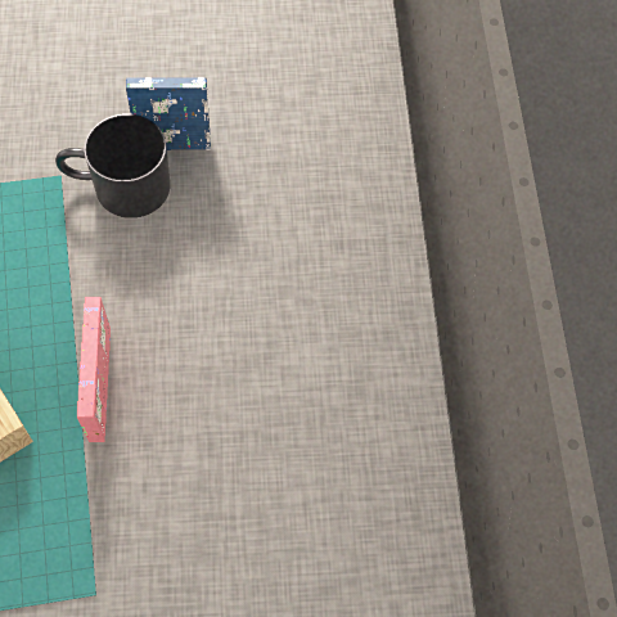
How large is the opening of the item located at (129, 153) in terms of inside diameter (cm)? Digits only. 8
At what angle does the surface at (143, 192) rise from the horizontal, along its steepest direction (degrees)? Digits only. 89
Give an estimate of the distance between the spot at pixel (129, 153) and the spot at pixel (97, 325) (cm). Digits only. 25
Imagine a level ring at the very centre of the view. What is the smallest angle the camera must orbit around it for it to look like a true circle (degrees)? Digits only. 26
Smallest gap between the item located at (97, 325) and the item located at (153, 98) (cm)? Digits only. 22
